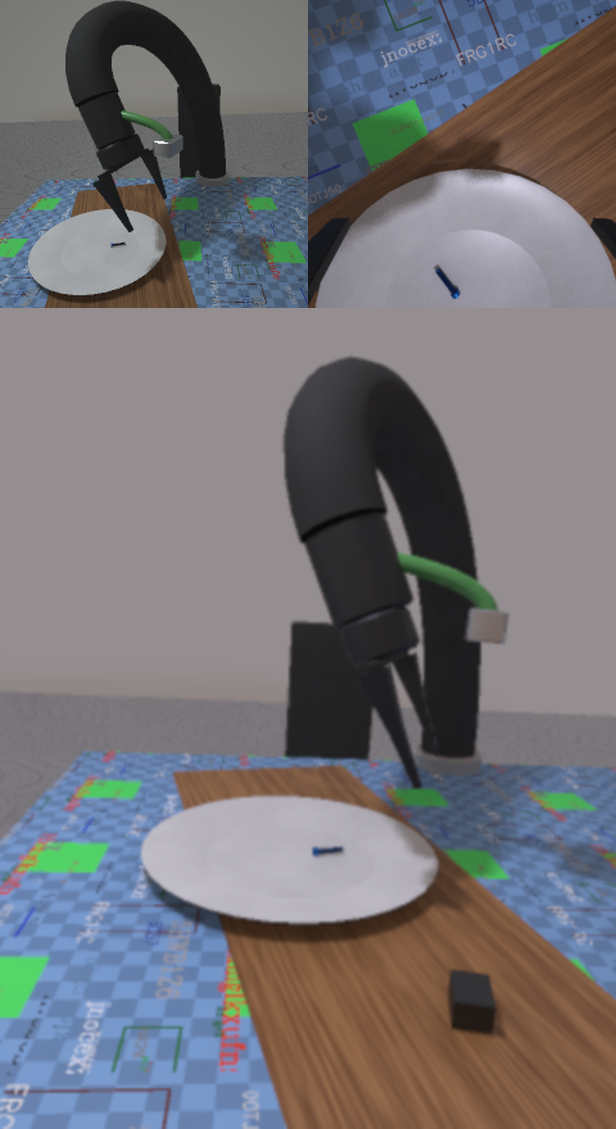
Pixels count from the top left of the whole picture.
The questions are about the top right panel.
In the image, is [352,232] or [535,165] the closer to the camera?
[352,232]

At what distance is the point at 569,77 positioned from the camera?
0.201 metres

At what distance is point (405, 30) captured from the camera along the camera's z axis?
18.8 cm

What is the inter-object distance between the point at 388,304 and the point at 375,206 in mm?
84

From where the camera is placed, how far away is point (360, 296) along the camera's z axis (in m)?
0.179

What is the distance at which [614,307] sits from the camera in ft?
0.634

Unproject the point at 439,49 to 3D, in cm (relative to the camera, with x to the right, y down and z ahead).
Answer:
(-1.9, -8.7, 19.1)

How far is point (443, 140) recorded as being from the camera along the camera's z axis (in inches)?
7.58

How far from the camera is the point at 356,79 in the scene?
0.608ft

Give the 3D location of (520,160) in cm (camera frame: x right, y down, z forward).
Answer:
(4.9, 0.5, 19.9)

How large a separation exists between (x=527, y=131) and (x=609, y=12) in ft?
0.405

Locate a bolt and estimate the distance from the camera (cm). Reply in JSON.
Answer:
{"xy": [448, 284], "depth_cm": 18.5}

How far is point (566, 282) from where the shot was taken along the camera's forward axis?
0.195m

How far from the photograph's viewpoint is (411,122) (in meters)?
0.190

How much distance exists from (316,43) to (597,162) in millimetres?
256

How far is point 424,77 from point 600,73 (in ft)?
0.494
